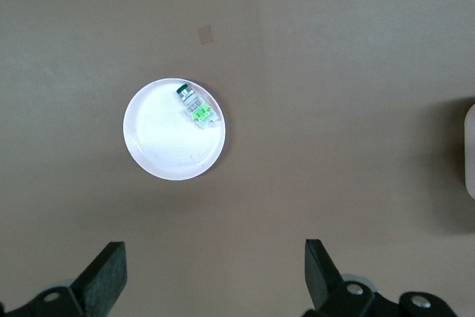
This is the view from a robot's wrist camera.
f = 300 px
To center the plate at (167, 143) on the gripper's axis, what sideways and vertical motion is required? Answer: Centering the claw on the plate at (167, 143) means moving it 119 mm left and 5 mm up.
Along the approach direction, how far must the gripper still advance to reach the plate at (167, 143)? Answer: Moving straight along its axis, the tool tip reaches the level of the plate at (167, 143) after 401 mm.
